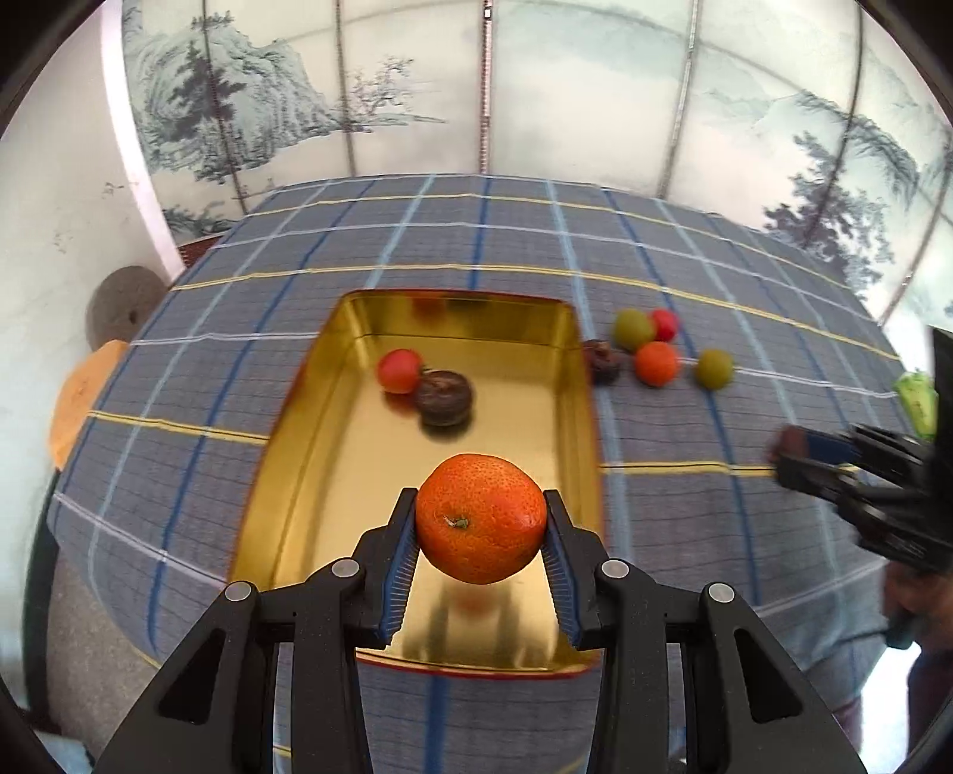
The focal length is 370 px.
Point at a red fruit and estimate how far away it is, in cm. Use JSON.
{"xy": [399, 371], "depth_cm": 24.2}
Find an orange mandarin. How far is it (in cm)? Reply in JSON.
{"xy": [481, 517], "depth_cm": 9.7}
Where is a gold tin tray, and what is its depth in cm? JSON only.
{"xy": [280, 471], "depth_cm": 18.8}
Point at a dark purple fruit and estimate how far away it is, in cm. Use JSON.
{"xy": [444, 398], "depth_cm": 23.0}
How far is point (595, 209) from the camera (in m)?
0.484
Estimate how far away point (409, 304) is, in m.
0.265
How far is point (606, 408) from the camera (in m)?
0.257
